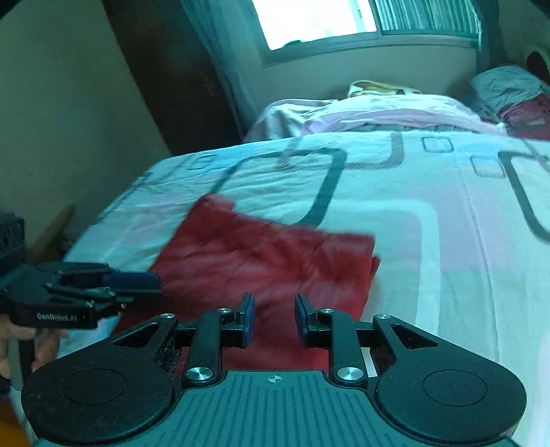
I want to know how far pixel x=220, y=111 is from the camera. Answer: around 1.702 metres
So how far away from us is pixel x=398, y=52 in this picture? Answer: around 1.126 metres
Identify whichever of pixel x=79, y=247 and pixel x=457, y=77 lies farther from the camera. Answer: pixel x=457, y=77
Depth estimate for pixel x=464, y=129, please. Answer: around 0.440 metres
